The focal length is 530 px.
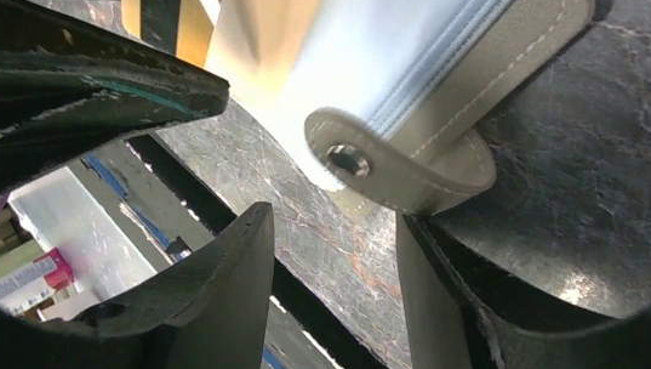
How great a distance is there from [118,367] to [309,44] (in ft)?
0.30

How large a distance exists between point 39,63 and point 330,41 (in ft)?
0.20

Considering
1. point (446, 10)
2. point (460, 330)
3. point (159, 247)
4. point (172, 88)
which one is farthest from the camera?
point (159, 247)

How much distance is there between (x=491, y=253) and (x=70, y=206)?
1.506ft

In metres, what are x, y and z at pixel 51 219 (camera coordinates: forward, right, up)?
(0.623, -0.320, -0.040)

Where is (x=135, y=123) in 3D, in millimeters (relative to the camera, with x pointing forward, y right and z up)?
(137, -50, 16)

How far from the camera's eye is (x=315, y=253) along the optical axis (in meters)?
0.21

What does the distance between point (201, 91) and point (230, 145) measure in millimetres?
79

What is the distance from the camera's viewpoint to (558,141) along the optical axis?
0.347 ft

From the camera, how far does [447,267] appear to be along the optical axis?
95 millimetres

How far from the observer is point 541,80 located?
102 mm

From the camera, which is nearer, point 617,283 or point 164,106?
point 617,283

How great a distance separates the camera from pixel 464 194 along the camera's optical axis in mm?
114

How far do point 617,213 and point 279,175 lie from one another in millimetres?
119

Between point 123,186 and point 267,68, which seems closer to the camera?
point 267,68

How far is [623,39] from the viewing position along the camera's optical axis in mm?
87

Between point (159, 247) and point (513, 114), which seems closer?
point (513, 114)

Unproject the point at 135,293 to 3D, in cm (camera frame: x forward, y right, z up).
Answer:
(8.6, -3.0, -1.7)

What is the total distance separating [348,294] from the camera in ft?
0.67

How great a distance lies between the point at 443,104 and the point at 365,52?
21 mm

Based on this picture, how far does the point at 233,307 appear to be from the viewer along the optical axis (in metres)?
0.09

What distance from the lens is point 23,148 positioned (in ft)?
0.42

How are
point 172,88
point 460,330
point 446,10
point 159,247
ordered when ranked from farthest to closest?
point 159,247, point 172,88, point 446,10, point 460,330
